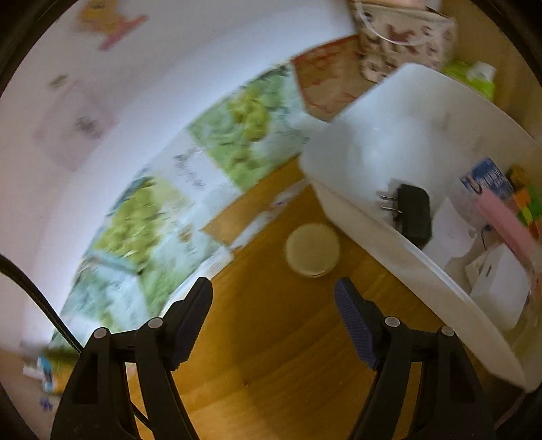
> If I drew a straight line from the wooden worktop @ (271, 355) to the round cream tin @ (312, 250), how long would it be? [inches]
~4.4 in
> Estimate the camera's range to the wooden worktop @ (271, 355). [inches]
~6.9 in
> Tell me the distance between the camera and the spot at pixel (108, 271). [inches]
~9.4 in
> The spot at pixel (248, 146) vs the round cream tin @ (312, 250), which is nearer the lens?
the round cream tin @ (312, 250)
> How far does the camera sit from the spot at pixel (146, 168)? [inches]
~7.9 in
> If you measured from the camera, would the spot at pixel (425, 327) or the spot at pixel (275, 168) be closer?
the spot at pixel (425, 327)
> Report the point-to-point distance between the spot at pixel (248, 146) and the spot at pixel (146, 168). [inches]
~5.5 in
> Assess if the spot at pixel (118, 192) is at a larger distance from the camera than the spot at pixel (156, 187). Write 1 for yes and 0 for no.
0
